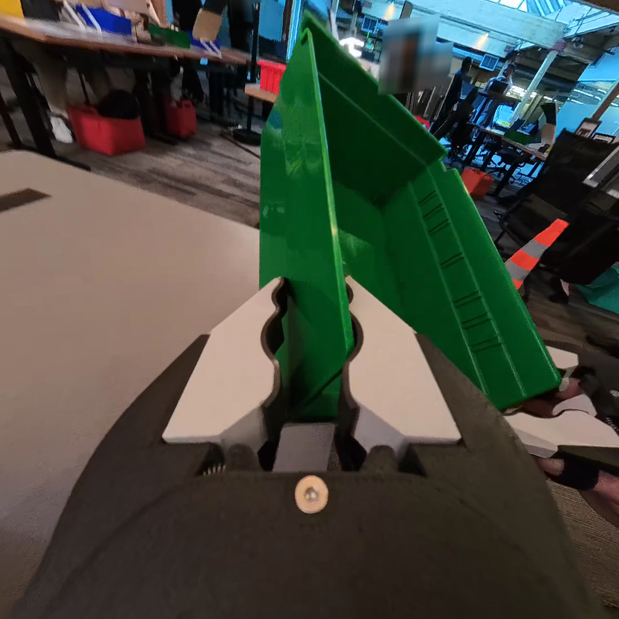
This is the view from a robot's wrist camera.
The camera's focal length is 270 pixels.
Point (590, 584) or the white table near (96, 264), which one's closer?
The white table near (96, 264), I think.
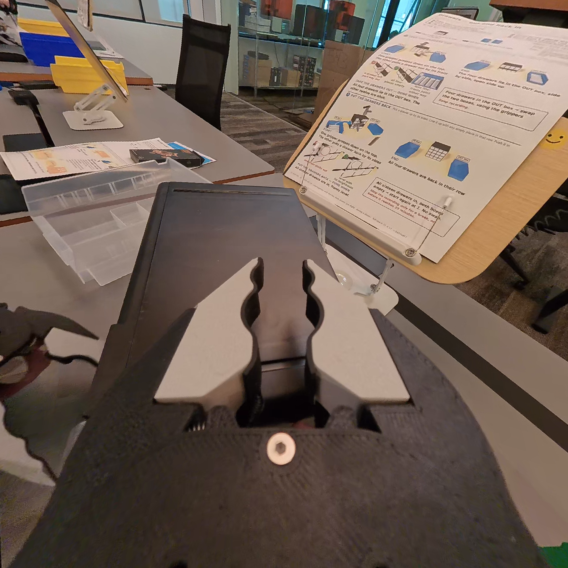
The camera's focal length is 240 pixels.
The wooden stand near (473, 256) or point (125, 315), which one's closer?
Point (125, 315), I think.
